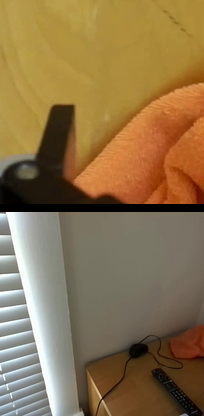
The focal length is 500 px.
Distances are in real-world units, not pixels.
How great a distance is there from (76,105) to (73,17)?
5.7 centimetres

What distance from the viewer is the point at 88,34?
0.28 m

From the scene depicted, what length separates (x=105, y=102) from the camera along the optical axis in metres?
0.30

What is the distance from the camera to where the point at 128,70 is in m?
0.28

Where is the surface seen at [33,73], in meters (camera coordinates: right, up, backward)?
(-0.041, 0.017, -0.294)

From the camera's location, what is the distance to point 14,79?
0.980 feet

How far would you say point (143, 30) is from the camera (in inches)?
10.58

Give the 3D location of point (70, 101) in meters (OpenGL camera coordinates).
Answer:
(-0.018, 0.000, -0.301)

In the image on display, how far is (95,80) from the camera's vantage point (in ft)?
0.95

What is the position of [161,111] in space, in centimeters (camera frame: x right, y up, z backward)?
(3.4, -0.5, -28.2)

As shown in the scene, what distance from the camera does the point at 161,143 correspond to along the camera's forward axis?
0.29 meters

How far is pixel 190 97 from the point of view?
0.27m

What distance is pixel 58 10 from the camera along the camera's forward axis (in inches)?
10.65
